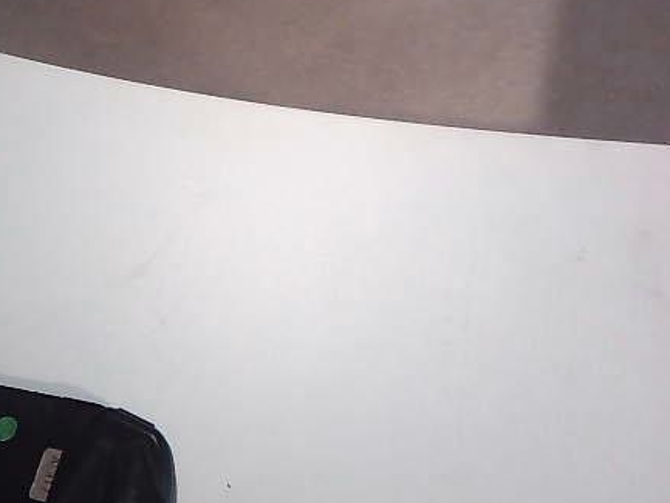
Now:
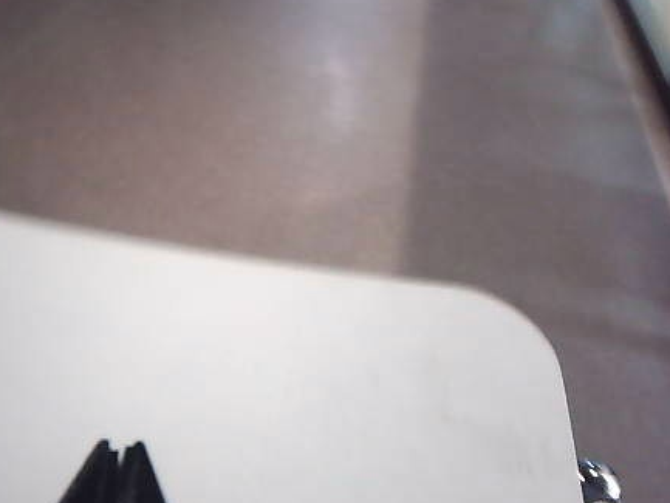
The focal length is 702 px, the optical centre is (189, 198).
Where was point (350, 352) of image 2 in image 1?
[551, 228]
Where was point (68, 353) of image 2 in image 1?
[259, 238]
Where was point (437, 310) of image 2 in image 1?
[647, 176]
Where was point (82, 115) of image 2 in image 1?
out of view
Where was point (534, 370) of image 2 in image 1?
out of view
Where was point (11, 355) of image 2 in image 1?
[205, 241]
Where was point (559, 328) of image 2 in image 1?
out of view
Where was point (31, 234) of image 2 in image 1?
[202, 109]
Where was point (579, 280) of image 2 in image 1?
out of view
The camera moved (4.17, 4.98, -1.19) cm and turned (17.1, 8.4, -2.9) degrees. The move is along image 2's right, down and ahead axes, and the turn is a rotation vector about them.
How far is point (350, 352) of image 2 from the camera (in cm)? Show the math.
Same point in image 1: (551, 228)
Lens distortion: small
Corrected for the turn = (551, 228) rotated by (-17.1, -8.4, 2.9) degrees = (439, 455)
Disparity in y = 455 - 352 = 103 px
Pixels from centre = 455 - 198 = 257 px
Depth = (focal length * move down - pixels from centre * move ahead) / disparity = (702 * 4.98 - 257 * (-1.19)) / 103 = (3495.96 - (-305.83)) / 103 = 3801.79 / 103 = 36.9 cm
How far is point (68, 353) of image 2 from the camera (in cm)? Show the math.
Same point in image 1: (259, 238)
Lens distortion: small
Corrected for the turn = (259, 238) rotated by (-17.1, -8.4, 2.9) degrees = (148, 459)
Disparity in y = 459 - 353 = 106 px
Pixels from centre = 459 - 198 = 261 px
Depth = (focal length * move down - pixels from centre * move ahead) / disparity = (702 * 4.98 - 261 * (-1.19)) / 106 = (3495.96 - (-310.59)) / 106 = 3806.55 / 106 = 35.9 cm
